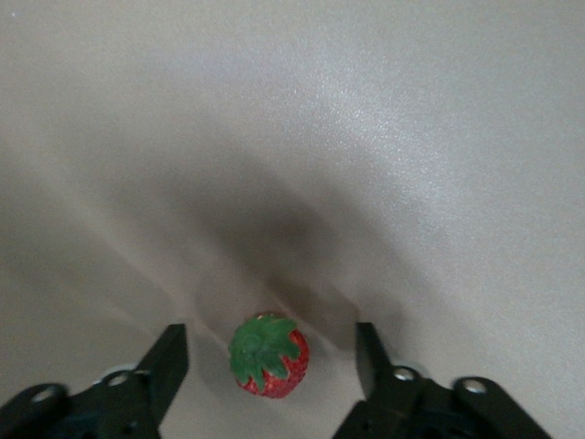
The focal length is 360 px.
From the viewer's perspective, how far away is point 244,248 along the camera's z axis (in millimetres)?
155

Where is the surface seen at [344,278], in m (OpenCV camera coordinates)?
(0.021, 0.025, 0.152)

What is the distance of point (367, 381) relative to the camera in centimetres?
12.5

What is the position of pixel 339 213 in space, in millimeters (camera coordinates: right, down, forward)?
(19, -3, 149)

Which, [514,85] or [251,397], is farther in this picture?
[251,397]

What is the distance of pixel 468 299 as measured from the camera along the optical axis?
0.149 meters

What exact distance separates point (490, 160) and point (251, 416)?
0.504ft

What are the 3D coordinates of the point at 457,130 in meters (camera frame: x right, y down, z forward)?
(0.065, -0.036, 0.140)

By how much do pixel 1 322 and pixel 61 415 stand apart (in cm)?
10.0

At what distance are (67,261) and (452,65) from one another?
0.186 meters

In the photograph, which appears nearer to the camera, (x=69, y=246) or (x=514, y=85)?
(x=514, y=85)

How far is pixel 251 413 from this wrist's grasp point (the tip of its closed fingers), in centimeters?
3.2

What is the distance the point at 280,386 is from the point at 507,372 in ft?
0.328

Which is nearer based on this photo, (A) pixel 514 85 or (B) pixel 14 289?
(A) pixel 514 85

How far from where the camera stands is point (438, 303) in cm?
15.0

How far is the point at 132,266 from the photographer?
15.9 cm

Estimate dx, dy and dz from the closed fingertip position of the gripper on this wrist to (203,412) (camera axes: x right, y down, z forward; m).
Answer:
(-0.032, 0.030, 0.002)

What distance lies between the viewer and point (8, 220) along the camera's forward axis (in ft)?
0.527

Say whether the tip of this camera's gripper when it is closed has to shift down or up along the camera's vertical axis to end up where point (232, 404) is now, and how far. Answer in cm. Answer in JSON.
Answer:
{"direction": "down", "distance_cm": 2.6}

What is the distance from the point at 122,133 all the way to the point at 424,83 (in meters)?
0.127

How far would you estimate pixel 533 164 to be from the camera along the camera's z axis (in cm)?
14.0

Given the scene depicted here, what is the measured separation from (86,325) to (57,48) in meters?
0.123

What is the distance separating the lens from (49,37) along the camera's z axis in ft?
0.486

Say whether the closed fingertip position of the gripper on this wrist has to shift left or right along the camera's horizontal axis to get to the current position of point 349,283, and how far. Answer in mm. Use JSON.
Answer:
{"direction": "right", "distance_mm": 34}

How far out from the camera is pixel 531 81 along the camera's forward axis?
13.5 centimetres
